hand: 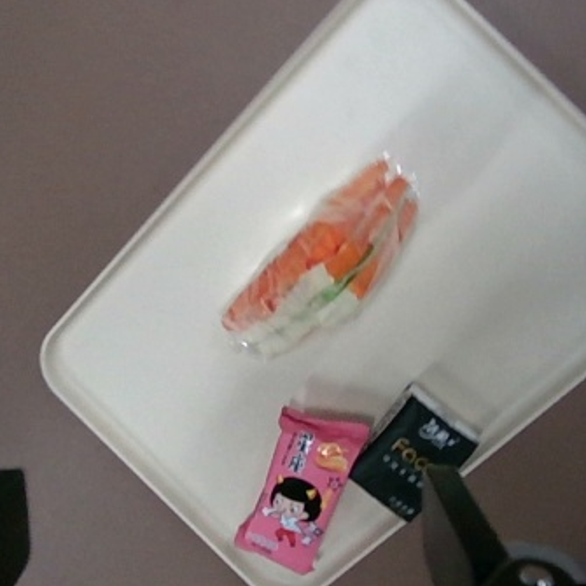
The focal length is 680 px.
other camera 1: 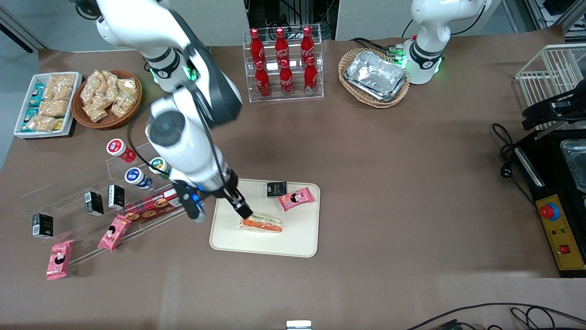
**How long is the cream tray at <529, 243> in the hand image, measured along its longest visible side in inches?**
15.1

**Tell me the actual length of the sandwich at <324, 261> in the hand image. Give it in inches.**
5.7

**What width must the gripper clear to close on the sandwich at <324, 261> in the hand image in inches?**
2.0

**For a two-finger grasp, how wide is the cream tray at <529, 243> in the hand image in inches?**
10.6

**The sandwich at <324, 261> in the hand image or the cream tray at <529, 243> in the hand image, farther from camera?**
cream tray

